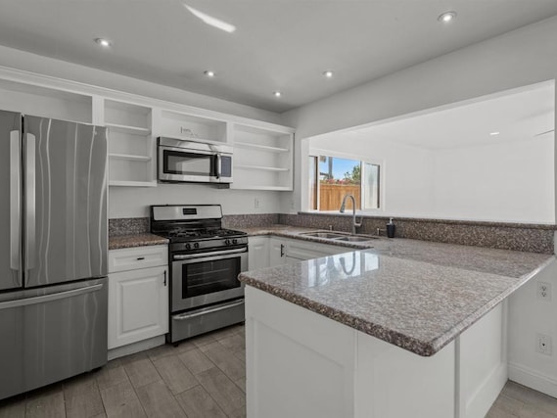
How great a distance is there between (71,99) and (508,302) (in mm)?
3854

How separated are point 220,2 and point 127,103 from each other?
53.5 inches

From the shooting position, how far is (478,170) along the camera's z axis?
21.7 ft

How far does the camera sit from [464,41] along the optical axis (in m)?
2.20

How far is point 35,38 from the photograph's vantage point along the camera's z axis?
7.65 ft

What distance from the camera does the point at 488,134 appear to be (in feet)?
17.7

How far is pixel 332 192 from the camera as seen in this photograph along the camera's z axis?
498 centimetres

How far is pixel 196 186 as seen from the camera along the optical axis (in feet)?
11.5

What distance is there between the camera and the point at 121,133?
2985 mm

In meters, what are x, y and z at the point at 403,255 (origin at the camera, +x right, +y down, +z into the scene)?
(0.81, 0.30, 1.89)

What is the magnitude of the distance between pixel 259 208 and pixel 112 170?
1810 mm

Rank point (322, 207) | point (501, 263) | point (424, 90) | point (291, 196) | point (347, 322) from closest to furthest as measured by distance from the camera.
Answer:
point (347, 322)
point (501, 263)
point (424, 90)
point (291, 196)
point (322, 207)

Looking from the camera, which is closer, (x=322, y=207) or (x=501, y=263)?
(x=501, y=263)

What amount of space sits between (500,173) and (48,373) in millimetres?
7908

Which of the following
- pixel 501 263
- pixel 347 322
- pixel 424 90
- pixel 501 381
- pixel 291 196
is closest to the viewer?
pixel 347 322

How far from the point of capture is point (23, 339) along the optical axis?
194 centimetres

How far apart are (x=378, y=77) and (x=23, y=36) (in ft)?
9.69

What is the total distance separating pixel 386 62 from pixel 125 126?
238cm

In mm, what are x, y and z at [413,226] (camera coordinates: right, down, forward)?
(1241, 162, 2697)

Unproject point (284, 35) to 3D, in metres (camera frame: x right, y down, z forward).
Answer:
(0.05, -1.28, 2.21)

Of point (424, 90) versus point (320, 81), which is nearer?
point (424, 90)

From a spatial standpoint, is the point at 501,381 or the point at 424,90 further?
the point at 424,90

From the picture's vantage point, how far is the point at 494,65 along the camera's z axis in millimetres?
2143
